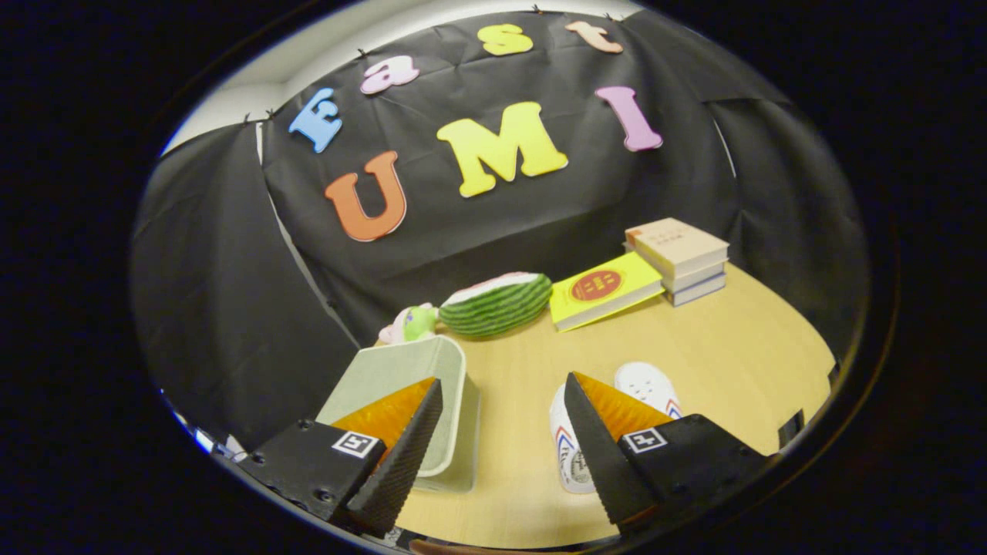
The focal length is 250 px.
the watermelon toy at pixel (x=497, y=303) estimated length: 292 mm.
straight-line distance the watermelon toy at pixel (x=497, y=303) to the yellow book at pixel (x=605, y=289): 260 mm.
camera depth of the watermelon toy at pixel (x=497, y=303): 568 mm.
